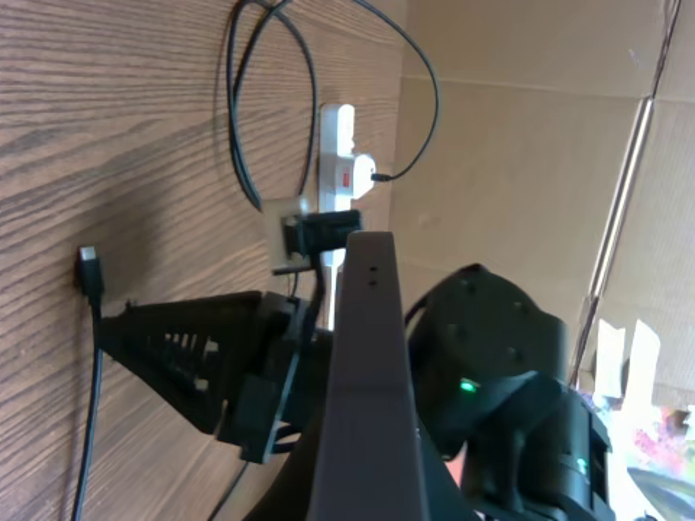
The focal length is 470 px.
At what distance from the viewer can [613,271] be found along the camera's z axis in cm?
89.6

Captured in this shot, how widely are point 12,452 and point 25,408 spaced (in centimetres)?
2.2

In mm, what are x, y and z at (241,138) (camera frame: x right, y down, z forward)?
(-90, -104, 405)

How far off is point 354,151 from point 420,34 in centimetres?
33.9

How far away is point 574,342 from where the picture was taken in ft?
3.177

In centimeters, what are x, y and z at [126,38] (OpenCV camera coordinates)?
(-12.5, -12.7, 27.3)

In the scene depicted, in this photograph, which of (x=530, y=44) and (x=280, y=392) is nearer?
(x=280, y=392)

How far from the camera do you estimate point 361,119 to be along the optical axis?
0.702 m

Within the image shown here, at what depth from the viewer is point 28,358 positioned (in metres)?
0.249

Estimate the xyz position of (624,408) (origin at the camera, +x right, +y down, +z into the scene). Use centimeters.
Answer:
(60.0, 32.1, 98.0)

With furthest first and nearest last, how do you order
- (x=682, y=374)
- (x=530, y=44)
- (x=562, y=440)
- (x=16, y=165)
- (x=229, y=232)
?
(x=682, y=374) > (x=530, y=44) > (x=229, y=232) > (x=562, y=440) > (x=16, y=165)

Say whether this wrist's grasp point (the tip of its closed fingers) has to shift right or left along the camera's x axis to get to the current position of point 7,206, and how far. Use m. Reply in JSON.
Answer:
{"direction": "left", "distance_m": 0.162}

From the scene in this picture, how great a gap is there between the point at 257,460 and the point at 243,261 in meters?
0.241

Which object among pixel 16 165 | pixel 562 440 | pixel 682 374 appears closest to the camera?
pixel 16 165

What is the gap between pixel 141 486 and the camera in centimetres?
35.3

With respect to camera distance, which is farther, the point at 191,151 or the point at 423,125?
the point at 423,125

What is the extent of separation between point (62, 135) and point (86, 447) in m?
0.185

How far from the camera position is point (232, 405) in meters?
0.237

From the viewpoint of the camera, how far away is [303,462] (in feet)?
0.237

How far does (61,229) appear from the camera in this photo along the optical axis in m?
0.254

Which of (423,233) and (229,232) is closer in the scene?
(229,232)

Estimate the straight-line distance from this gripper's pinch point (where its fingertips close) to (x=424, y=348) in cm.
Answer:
12.3

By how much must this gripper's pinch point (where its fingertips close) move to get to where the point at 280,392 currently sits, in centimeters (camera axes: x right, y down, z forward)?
(-3.7, 3.0, 13.5)

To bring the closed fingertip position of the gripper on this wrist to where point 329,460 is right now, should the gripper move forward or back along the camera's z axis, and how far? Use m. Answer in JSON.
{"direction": "back", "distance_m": 0.031}

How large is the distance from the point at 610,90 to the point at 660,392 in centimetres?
62.6

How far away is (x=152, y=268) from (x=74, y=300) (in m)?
0.063

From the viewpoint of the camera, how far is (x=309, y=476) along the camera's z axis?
0.070 meters
